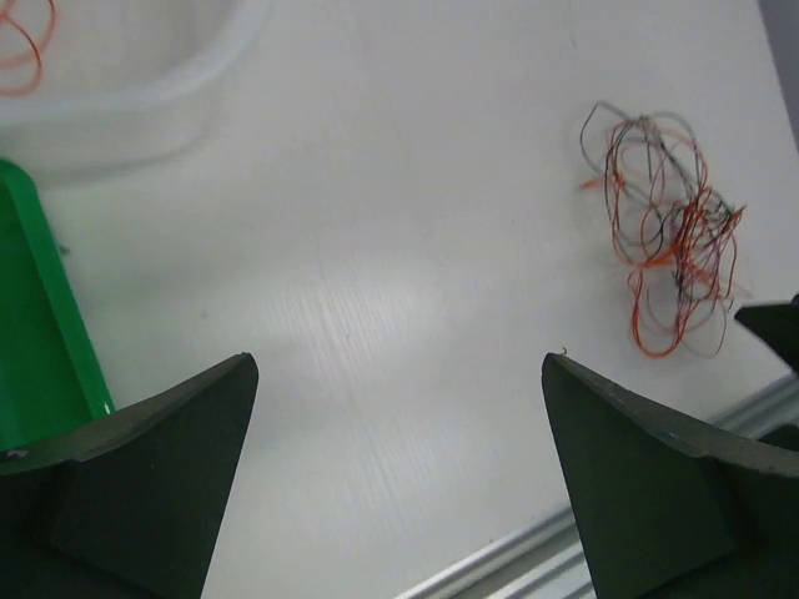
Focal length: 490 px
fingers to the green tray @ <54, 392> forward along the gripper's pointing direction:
8.0 cm.
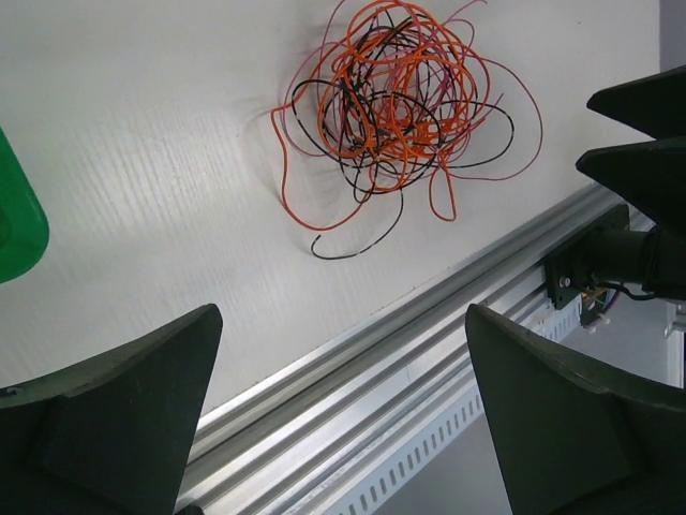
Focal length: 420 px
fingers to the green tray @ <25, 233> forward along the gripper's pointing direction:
2.2 cm.
